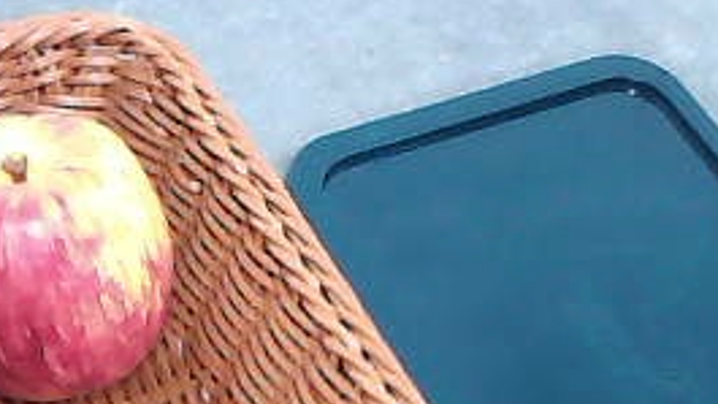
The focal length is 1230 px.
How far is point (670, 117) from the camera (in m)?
0.474
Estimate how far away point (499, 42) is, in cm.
49.1
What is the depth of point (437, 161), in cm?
44.4
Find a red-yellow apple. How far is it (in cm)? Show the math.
Location: (31, 248)
Edges: (11, 114), (51, 396)
Span in the image = √((51 − 11)² + (396 − 114)²) = 285 px
Physical span ≈ 7.5 cm
Distance from the camera = focal length × physical span ÷ span in the image = 1230 × 7.5 ÷ 285 = 32.4 cm
